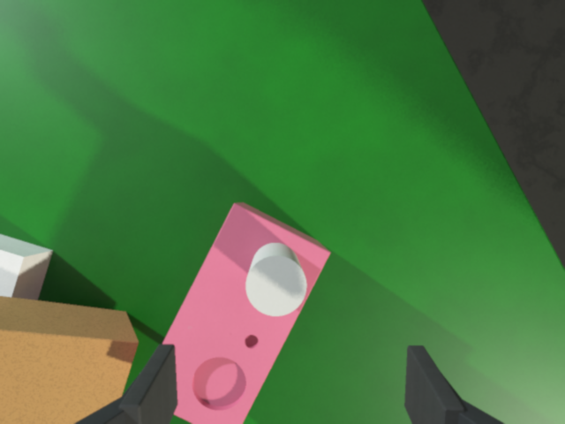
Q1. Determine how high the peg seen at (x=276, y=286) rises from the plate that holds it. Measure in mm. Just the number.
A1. 50

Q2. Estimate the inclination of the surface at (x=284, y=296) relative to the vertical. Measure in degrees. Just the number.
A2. 90

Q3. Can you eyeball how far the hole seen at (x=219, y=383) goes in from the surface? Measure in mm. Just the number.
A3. 4

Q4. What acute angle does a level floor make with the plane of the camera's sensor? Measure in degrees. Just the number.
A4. 2

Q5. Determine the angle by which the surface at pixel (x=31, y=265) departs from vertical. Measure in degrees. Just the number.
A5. 0

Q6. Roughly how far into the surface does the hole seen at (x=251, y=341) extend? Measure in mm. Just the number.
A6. 4

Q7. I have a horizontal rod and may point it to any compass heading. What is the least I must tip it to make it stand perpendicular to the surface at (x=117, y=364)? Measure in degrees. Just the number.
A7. 61

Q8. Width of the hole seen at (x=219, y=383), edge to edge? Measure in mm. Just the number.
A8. 28

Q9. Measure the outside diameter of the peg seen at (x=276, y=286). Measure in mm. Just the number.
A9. 24

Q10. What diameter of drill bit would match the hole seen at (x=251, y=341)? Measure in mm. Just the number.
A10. 7

